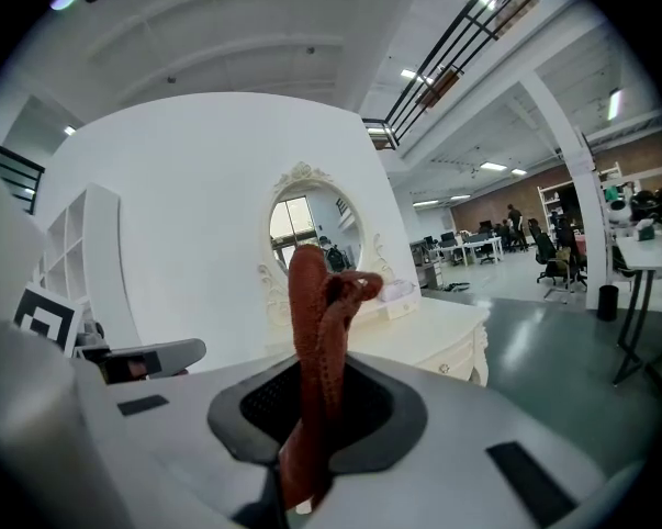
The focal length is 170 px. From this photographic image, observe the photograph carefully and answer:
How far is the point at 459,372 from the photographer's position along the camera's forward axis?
455 mm

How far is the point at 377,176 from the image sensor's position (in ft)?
2.896

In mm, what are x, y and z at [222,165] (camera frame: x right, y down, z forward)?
(-550, -509, 678)

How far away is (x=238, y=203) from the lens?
0.690 meters

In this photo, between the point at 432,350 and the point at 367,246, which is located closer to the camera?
the point at 432,350

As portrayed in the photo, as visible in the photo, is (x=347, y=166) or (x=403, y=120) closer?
(x=347, y=166)

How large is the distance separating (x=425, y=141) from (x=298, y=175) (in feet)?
8.547

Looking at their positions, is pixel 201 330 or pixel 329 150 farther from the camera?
pixel 329 150

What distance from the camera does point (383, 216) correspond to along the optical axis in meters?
0.859

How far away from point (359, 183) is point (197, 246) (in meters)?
0.877

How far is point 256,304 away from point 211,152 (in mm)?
840

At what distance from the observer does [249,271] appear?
69.1 cm

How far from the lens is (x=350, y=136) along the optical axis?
87.0 centimetres

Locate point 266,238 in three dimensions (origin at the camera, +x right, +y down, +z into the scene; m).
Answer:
(-0.289, -0.116, 0.706)

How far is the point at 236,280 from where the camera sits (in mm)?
676

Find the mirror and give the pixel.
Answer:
[311, 234]

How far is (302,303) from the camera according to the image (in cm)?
9.5

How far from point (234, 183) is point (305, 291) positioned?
84.9 cm

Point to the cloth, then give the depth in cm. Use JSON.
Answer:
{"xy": [313, 308], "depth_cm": 9.4}
